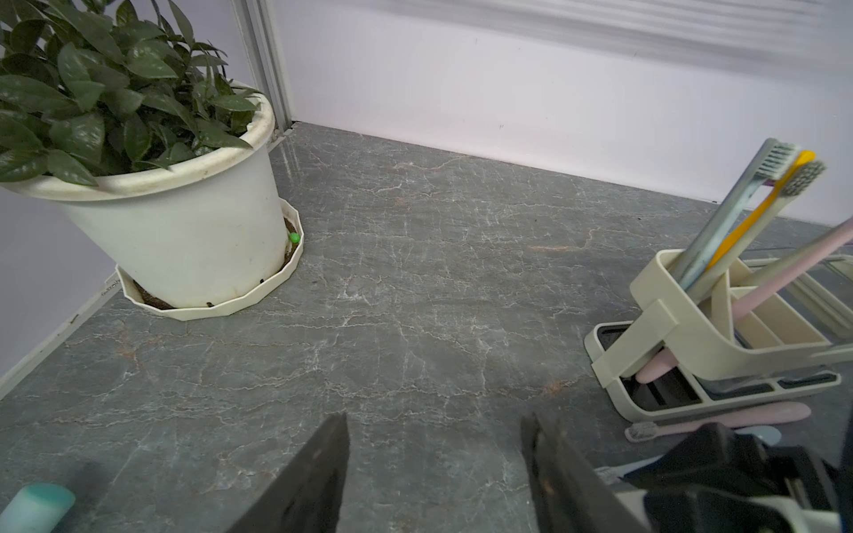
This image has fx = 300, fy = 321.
Which side of the fingers is the pink toothbrush @ (783, 411) on, and how far over? Use a full sentence. Answer: The left/right displacement of the pink toothbrush @ (783, 411) relative to the tool tip is 318 mm to the right.
How far is the pink toothbrush @ (783, 411) in front of your fingers, counting only the direction they point? Use a full sentence. Answer: Along where the gripper points, the separation between its tips and the pink toothbrush @ (783, 411) is 120 mm.
How much space is there between your fingertips and the cream toothbrush holder @ (662, 330)? Reply in plain English. Answer: Distance from the fingertips to the cream toothbrush holder @ (662, 330): 199 mm.
